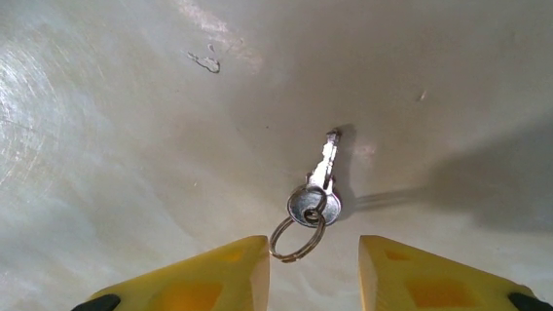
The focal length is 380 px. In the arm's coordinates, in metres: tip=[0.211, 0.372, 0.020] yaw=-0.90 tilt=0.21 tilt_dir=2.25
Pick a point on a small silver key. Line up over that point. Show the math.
Small silver key: at (306, 198)
Spot straight below the gripper: (320, 231)
Offset right in the image ~ -0.003 m
Offset up in the image ~ 0.010 m
Image right, in the arm's axes = (cos(yaw), sin(yaw)) = (cos(-0.90), sin(-0.90)) = (0.622, -0.783)
Image up, in the arm's axes = (-sin(yaw), cos(yaw)) = (0.783, 0.622)
Move = offset right * image right + offset up * image up = -0.003 * (0.622, -0.783) + 0.010 * (0.783, 0.622) = (0.006, 0.009) m
New position = tip + move = (0.211, 0.372) + (0.006, 0.009) = (0.217, 0.381) m
Distance to move = sqrt(0.006**2 + 0.009**2) = 0.011 m
Lined up to begin with (within 0.02 m)? 0.011 < 0.02, so yes
